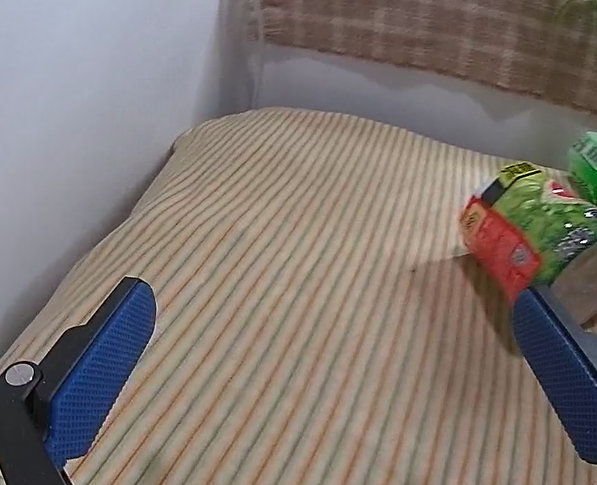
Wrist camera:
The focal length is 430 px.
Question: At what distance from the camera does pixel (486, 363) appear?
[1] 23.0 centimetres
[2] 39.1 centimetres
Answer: 1

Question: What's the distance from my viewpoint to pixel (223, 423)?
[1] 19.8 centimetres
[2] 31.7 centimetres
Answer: 1

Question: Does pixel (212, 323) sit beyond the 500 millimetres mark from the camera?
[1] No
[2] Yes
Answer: 1

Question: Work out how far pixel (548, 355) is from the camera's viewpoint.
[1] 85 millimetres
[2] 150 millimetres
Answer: 1

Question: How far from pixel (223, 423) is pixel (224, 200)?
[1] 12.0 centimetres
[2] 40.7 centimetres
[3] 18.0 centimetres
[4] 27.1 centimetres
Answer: 3

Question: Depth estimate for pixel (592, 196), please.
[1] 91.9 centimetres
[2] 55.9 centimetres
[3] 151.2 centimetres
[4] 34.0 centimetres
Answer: 4

